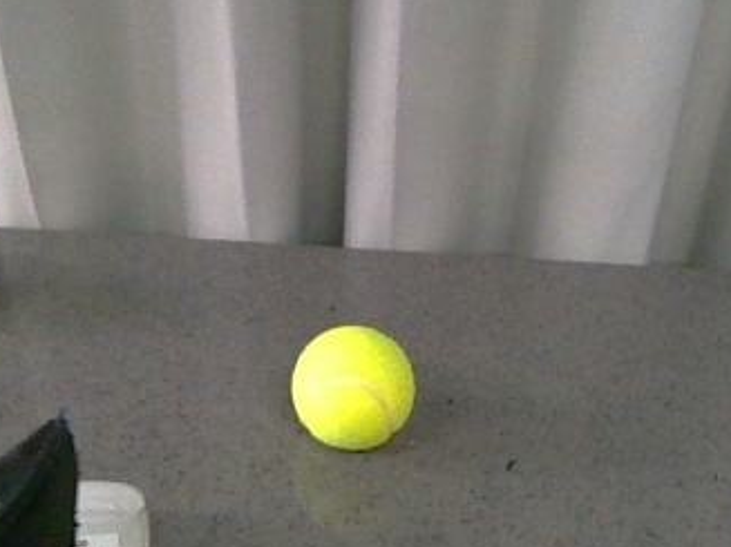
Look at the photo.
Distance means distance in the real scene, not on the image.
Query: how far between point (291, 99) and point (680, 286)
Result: 0.322 meters
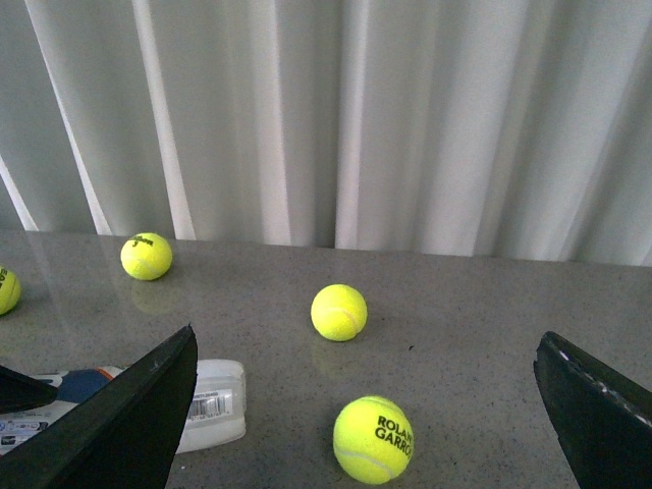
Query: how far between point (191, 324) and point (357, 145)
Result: 0.338 meters
